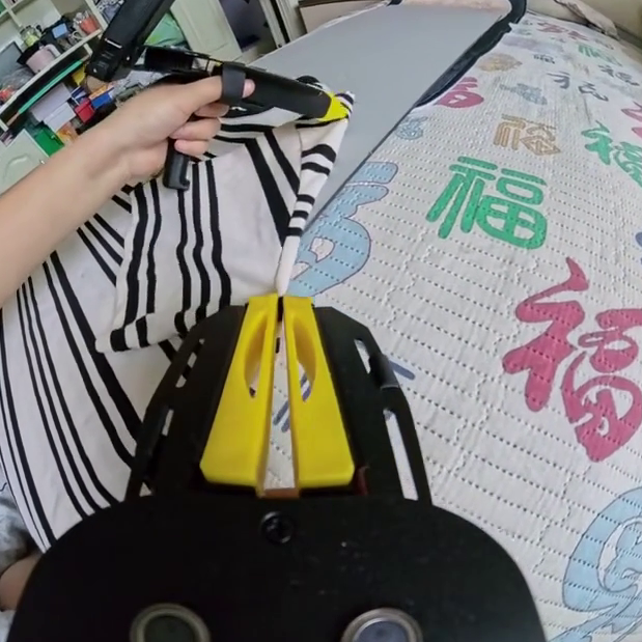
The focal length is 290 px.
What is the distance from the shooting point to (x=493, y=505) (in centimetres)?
12.9

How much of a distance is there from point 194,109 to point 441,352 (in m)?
0.250

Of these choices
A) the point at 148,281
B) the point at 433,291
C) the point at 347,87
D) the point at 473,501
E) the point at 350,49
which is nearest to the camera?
the point at 473,501

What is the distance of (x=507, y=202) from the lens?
0.677ft

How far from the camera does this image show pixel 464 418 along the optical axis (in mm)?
153

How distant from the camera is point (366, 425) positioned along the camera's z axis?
71 mm

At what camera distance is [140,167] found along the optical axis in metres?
0.193

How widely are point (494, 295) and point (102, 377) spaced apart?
0.311 metres

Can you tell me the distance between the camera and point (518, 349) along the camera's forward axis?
0.161 metres

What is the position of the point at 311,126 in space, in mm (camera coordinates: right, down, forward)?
(-5, -211, 274)

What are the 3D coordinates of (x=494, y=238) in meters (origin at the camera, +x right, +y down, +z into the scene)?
(0.133, -0.060, 0.196)

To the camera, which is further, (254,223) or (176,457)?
(254,223)

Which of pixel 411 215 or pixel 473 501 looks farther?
pixel 411 215

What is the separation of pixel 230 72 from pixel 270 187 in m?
0.109

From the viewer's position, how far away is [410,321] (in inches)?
7.28

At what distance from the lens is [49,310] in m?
0.261

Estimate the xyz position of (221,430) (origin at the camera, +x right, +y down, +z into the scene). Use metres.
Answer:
(-0.024, 0.027, 0.066)

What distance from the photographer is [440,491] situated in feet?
0.460

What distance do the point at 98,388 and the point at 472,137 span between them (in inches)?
17.21

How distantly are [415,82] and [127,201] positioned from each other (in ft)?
1.433

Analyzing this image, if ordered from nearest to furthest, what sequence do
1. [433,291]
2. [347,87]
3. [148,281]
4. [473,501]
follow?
[473,501]
[433,291]
[148,281]
[347,87]

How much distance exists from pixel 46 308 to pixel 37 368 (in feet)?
0.291

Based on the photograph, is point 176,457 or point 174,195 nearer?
point 176,457
